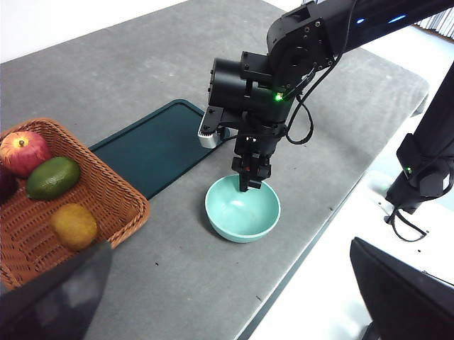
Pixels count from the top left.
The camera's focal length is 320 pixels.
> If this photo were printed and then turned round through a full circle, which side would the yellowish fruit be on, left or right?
left
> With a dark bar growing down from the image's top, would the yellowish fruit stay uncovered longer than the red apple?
yes
